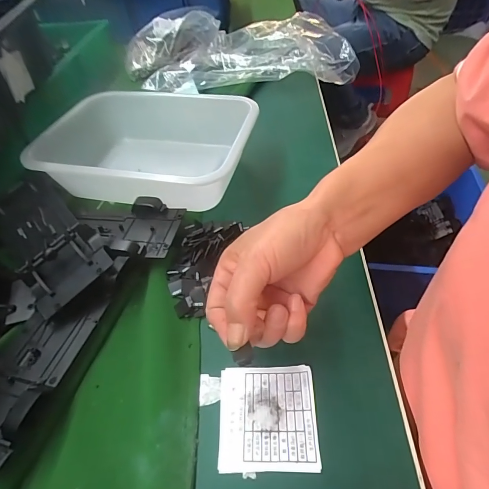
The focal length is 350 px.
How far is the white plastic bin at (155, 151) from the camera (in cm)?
44.3
